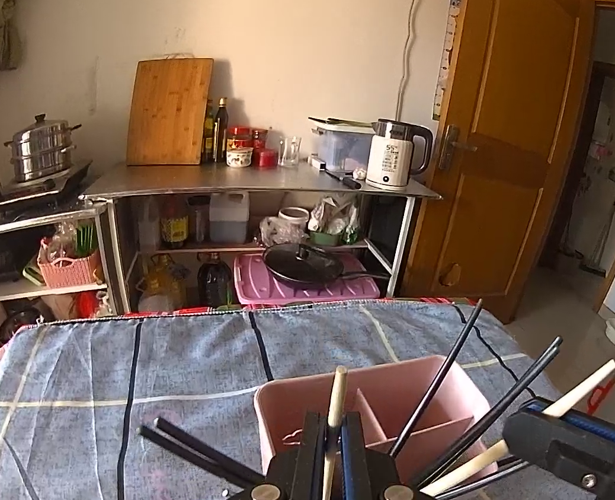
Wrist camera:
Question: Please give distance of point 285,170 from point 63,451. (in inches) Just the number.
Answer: 48.4

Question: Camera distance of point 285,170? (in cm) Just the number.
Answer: 138.0

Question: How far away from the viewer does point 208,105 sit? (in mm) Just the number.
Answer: 1369

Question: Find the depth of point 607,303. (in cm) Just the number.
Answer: 211.4

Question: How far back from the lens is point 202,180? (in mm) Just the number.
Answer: 1155

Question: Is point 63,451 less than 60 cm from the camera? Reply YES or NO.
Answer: YES.

